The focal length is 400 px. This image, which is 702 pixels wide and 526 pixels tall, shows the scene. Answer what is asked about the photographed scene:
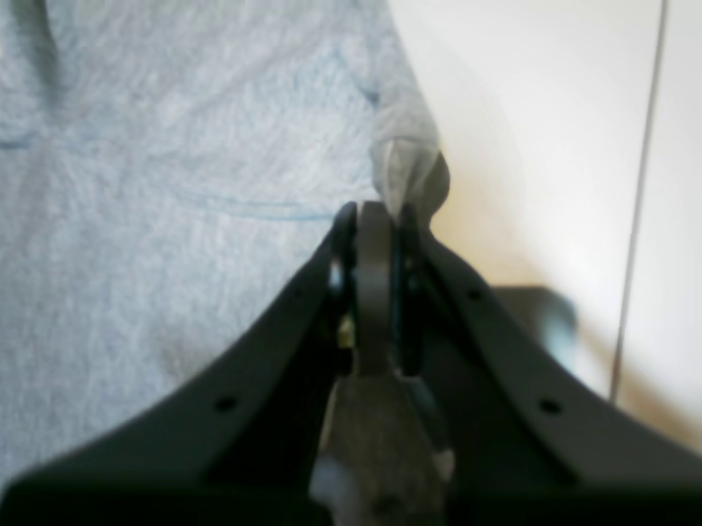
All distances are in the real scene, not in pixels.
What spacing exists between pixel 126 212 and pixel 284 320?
0.419ft

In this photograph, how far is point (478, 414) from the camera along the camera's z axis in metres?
0.068

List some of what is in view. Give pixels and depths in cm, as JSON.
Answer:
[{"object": "T-shirt", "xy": [405, 164], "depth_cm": 12.3}]

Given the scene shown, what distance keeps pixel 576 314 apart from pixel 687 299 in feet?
0.094

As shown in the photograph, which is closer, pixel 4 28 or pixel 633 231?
pixel 633 231

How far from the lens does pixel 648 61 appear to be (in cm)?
10.6

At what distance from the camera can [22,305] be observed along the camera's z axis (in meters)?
0.193

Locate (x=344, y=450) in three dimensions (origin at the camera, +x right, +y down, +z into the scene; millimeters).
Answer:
(-2, 57, 123)

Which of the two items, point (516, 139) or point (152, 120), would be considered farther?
point (152, 120)

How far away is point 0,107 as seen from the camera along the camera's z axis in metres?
0.194

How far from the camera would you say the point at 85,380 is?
179mm

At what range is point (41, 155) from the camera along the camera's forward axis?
0.189 meters

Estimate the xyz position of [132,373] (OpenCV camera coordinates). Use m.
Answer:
(-0.087, 0.045, 0.169)

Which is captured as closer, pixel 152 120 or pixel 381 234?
pixel 381 234

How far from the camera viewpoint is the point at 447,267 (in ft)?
0.295

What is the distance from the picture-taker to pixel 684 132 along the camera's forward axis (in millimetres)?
103

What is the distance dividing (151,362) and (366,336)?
11.2 centimetres

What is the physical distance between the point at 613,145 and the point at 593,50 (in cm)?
2.9
